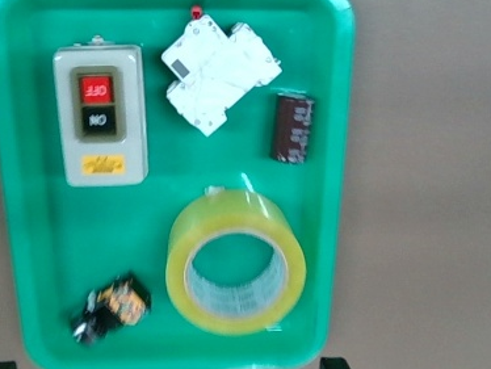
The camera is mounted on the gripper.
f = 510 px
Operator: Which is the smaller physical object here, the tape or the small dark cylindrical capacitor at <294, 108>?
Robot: the small dark cylindrical capacitor
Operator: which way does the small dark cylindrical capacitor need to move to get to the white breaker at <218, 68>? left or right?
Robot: left
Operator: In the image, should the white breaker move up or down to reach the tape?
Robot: down
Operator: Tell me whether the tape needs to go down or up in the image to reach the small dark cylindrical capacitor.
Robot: up
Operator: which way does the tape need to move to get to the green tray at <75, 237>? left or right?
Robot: left
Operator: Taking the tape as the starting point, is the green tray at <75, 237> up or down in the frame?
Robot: up
